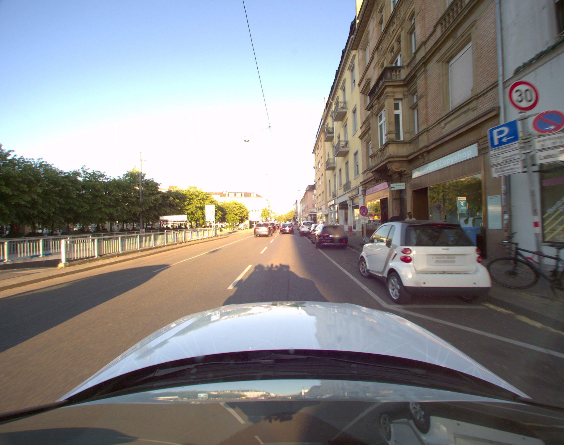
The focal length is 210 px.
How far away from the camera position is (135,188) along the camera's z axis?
27614mm

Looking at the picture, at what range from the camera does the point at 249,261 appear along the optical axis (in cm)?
854

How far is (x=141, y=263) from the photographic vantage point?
931cm

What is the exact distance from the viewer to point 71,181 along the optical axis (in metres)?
20.4

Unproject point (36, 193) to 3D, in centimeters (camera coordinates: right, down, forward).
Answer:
(-1937, -217, 1639)

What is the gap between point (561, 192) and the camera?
5.30 metres

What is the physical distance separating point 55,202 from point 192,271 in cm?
1990

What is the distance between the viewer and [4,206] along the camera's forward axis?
1465 cm

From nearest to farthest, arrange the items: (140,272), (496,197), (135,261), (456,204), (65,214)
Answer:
(496,197), (140,272), (135,261), (456,204), (65,214)

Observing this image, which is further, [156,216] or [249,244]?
[156,216]

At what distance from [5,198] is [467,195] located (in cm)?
2972

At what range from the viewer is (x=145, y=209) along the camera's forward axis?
2707cm

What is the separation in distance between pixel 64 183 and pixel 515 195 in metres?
29.0

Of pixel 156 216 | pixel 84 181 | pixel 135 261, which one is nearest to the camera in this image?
pixel 135 261

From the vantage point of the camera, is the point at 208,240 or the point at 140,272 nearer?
the point at 140,272

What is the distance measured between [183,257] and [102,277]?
12.3 feet

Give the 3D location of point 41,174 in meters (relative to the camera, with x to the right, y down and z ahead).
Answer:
(-20.57, -3.89, 17.77)

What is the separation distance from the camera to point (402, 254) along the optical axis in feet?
12.8

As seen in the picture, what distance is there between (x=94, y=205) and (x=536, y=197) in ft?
101

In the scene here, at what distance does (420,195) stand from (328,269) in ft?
22.9

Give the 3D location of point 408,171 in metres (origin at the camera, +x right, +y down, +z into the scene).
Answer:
(6.22, -2.49, 10.71)

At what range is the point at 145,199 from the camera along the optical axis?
2678cm
